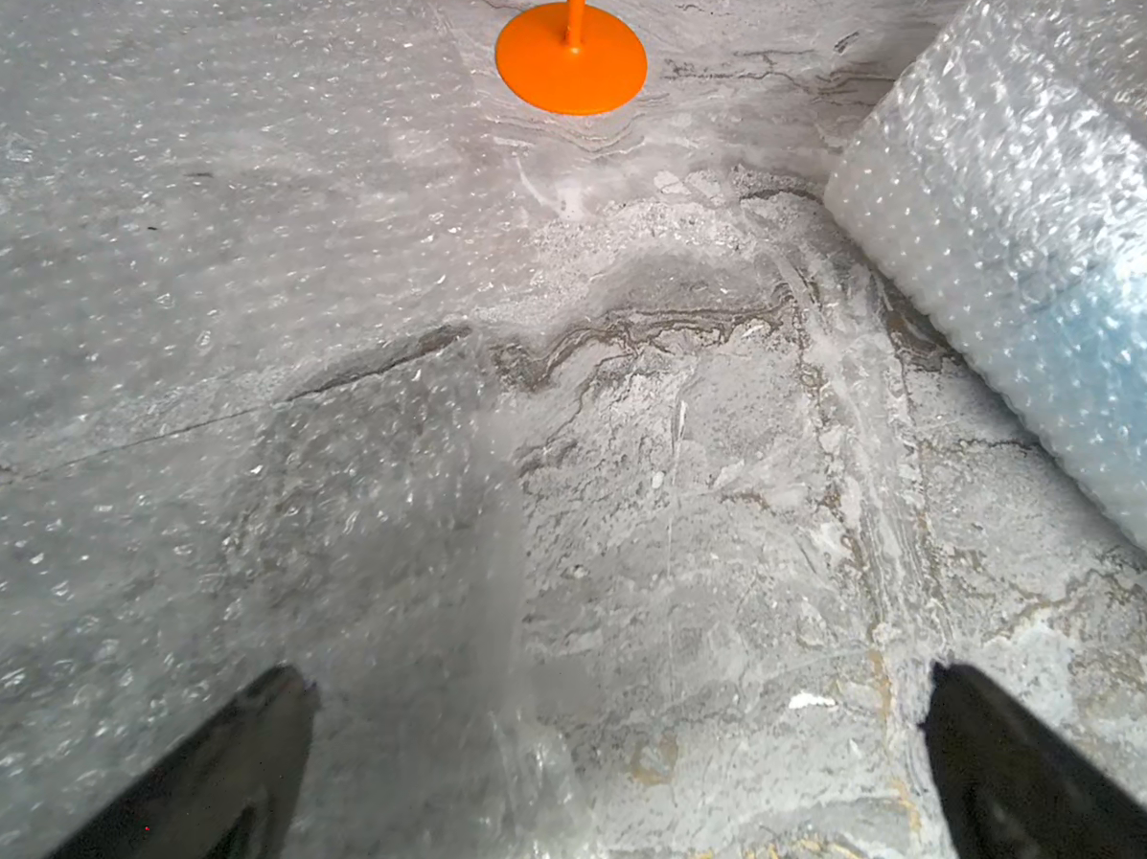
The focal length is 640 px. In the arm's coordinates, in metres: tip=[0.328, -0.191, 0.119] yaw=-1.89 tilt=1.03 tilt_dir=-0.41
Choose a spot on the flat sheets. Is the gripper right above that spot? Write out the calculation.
Flat sheets: at (18, 100)
Spot straight below the gripper: (577, 746)
Gap right in the image: about -0.237 m
Gap up in the image: about 0.213 m
Image right, in the arm's axes = (cos(yaw), sin(yaw)) = (cos(-1.89), sin(-1.89)) = (-0.314, -0.949)
Image up, in the arm's axes = (-sin(yaw), cos(yaw)) = (0.949, -0.314)
Move = gap right * image right + gap up * image up = -0.237 * (-0.314, -0.949) + 0.213 * (0.949, -0.314) = (0.277, 0.158) m
New position = tip + move = (0.328, -0.191) + (0.277, 0.158) = (0.605, -0.033) m
Distance to move = sqrt(0.277^2 + 0.158^2) = 0.319 m
Lined up (within 0.02 m)? 0.319 >= 0.02, so no
